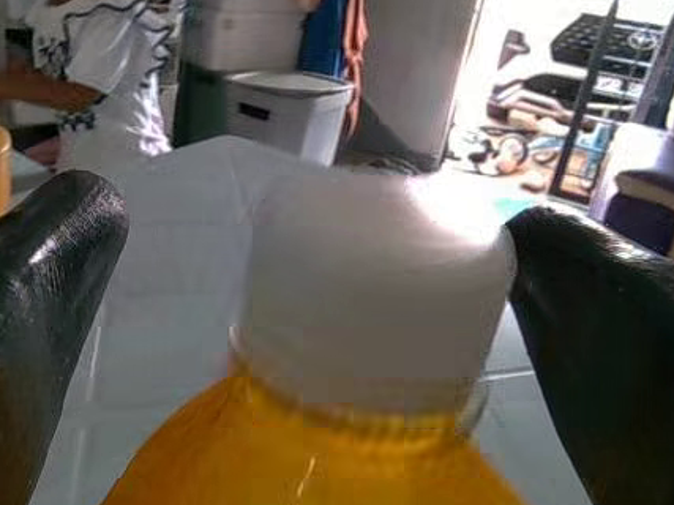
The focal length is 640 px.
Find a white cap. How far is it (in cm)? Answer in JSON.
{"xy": [381, 275], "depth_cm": 7.8}
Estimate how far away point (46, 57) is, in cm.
111.8
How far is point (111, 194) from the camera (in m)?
0.101
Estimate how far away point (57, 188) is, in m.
0.093
